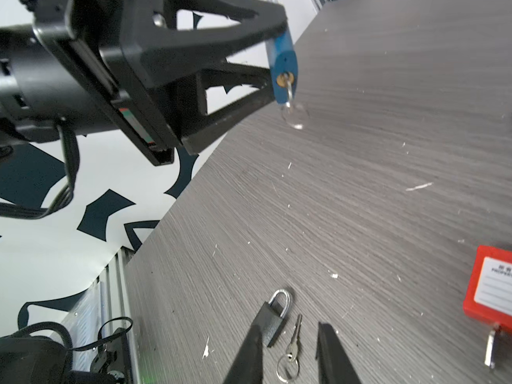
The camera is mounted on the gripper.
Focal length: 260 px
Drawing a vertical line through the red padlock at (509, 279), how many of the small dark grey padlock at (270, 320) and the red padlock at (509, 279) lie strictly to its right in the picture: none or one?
none
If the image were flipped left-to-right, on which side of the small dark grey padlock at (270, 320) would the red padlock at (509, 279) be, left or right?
left
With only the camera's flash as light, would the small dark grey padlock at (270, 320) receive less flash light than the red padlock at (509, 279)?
yes
